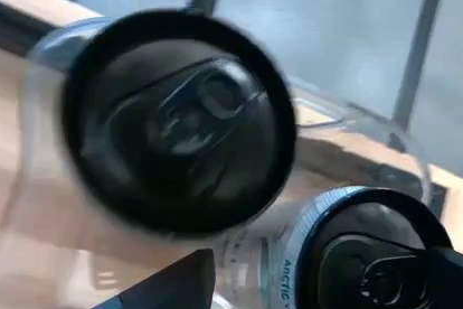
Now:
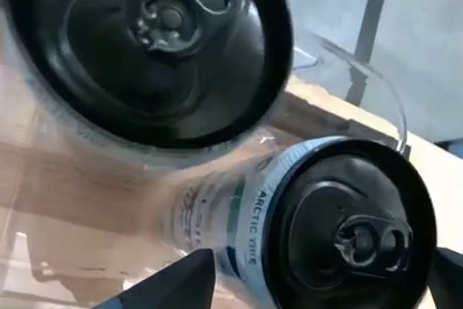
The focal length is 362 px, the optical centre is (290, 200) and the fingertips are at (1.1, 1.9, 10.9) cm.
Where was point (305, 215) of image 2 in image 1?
[330, 271]
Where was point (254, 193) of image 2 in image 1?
[279, 260]
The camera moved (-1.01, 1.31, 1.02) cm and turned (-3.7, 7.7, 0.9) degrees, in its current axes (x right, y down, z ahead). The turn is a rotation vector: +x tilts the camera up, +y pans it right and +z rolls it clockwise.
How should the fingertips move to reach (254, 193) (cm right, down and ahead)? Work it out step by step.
Same point in image 1: (279, 260)
Lens distortion: small
Without the rotation = (279, 260) rotated by (3.7, -7.7, -0.9) degrees = (231, 237)
Shift in y = 237 − 193 = 44 px
Pixels from centre = 237 − 200 = 37 px
Depth = (focal length × move down − pixels from centre × move ahead) / shift = (362 × 1.31 − 37 × 1.02) / 44 = (474.22 − 37.74) / 44 = 436.48 / 44 = 9.9 cm
Right of the camera = (x − centre x) × depth / focal length = (254 − 290) × 9.9 / 362 = -1.0 cm
Down from the camera = (y − centre y) × depth / focal length = (193 − 200) × 9.9 / 362 = -0.2 cm
Offset = (right, down, depth) − fingertips = (-1.0, -0.2, 9.9) − (1.1, 1.9, 10.9) = (-2.1, -2.1, -1.0) cm
Between the fingers? no
